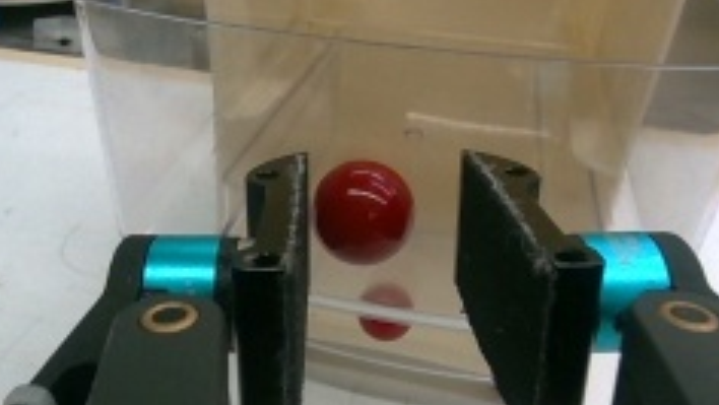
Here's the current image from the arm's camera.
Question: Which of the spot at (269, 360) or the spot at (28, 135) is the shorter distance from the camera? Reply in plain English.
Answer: The spot at (269, 360) is closer to the camera.

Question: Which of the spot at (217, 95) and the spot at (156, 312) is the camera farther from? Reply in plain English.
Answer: The spot at (217, 95) is further.

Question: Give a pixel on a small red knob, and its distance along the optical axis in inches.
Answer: (364, 211), 4.6 in

